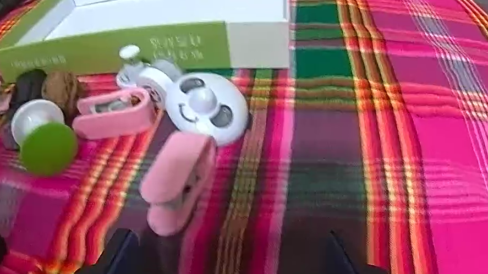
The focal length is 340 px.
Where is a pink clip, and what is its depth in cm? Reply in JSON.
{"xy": [182, 168], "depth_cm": 13.8}
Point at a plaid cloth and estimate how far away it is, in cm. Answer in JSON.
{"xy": [417, 128], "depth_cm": 16.3}
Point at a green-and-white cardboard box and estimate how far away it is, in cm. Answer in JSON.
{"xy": [201, 14], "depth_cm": 27.8}
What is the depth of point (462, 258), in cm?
11.3
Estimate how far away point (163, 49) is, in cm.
21.0
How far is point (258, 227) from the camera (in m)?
0.140
